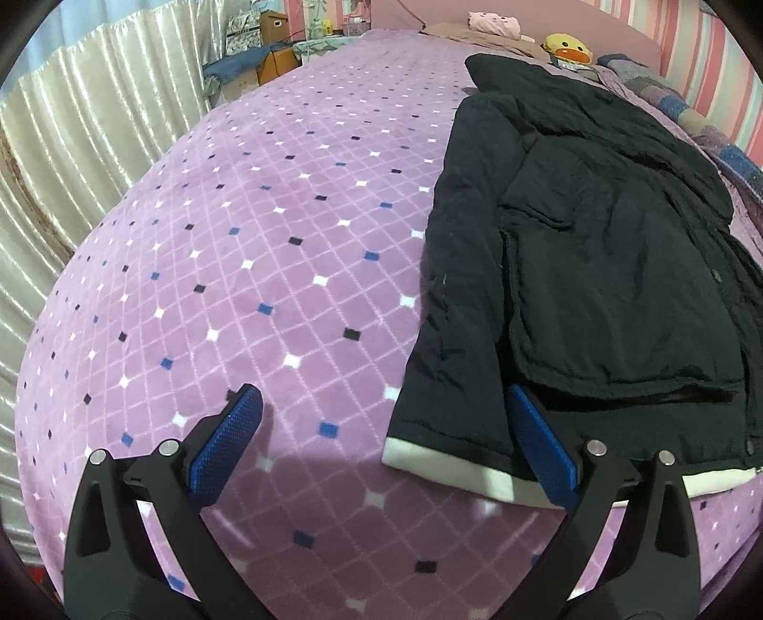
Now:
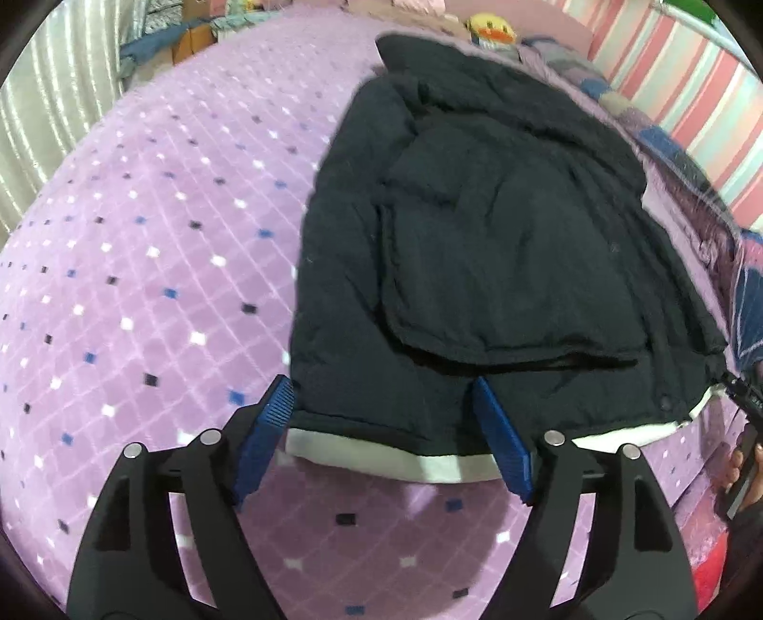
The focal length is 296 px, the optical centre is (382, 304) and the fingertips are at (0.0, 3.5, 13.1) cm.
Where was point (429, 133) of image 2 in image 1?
[538, 155]
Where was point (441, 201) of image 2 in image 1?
[560, 226]
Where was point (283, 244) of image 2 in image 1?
[392, 269]
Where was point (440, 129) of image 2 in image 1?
[547, 150]
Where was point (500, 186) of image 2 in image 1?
[612, 209]
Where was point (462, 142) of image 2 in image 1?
[570, 164]
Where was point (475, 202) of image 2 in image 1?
[591, 227]
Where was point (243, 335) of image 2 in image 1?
[343, 364]
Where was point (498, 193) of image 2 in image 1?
[611, 216]
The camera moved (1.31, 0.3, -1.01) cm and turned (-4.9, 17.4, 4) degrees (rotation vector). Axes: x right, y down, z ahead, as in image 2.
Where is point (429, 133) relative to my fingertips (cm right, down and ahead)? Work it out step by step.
Same point in image 1: (538, 155)
Lens distortion: too large to triangulate
Depth ≈ 21.1 cm
Right of the camera ≈ 3.9 cm
Down from the camera ≈ -14.0 cm
From the fingertips = (right, down, depth) - fingertips = (3.9, -14.0, 21.1) - (0.0, 3.5, 13.1) = (3.9, -17.5, 8.0) cm
Is that point where the fingertips would close? no
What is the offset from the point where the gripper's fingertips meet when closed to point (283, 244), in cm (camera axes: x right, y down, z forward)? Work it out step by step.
Same point in image 1: (392, 269)
Lens distortion: too large to triangulate
Depth ≈ 17.1 cm
Right of the camera ≈ -6.0 cm
Down from the camera ≈ -3.6 cm
From the fingertips = (right, down, depth) - fingertips = (-6.0, -3.6, 17.1) - (0.0, 3.5, 13.1) = (-6.0, -7.1, 4.0) cm
Is that point where the fingertips would close? no
